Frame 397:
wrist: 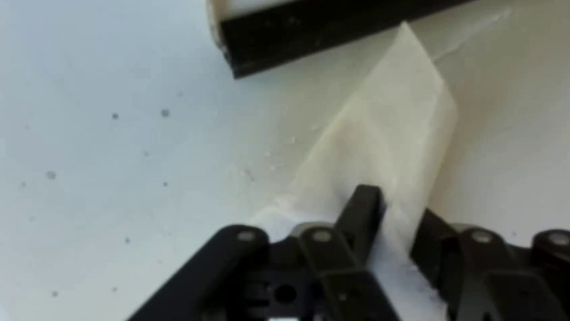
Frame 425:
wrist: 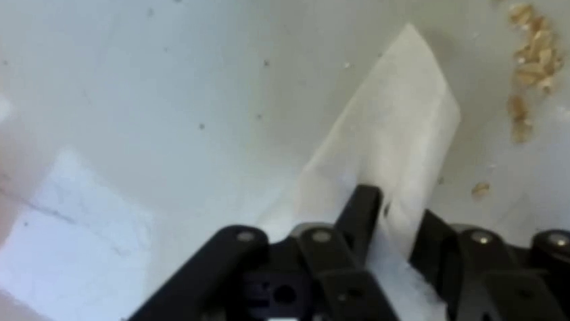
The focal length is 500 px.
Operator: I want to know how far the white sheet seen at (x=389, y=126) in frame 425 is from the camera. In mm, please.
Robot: The z-distance from the camera to the white sheet seen at (x=389, y=126) in frame 425 is 152 mm.
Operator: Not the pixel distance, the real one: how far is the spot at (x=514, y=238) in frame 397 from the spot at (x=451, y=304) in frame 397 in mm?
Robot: The vector from the spot at (x=514, y=238) in frame 397 to the spot at (x=451, y=304) in frame 397 has a length of 101 mm.
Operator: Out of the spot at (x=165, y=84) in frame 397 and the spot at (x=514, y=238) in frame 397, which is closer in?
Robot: Comparing the spot at (x=165, y=84) in frame 397 with the spot at (x=514, y=238) in frame 397, the nearer to the camera is the spot at (x=165, y=84) in frame 397.
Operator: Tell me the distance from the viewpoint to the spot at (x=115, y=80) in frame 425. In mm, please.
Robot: Looking through the camera, the spot at (x=115, y=80) in frame 425 is about 136 mm away.
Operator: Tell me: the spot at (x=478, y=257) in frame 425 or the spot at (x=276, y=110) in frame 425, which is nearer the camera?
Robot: Of the spot at (x=478, y=257) in frame 425 and the spot at (x=276, y=110) in frame 425, the camera is closer to the spot at (x=478, y=257) in frame 425.
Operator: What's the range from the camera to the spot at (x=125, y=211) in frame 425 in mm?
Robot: The range from the camera to the spot at (x=125, y=211) in frame 425 is 156 mm.
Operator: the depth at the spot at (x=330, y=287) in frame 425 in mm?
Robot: Looking through the camera, the spot at (x=330, y=287) in frame 425 is about 99 mm away.
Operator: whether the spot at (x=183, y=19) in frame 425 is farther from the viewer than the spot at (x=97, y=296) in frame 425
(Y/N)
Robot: N.
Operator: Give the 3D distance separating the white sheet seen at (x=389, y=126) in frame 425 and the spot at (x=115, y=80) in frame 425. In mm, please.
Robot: The distance from the white sheet seen at (x=389, y=126) in frame 425 to the spot at (x=115, y=80) in frame 425 is 81 mm.
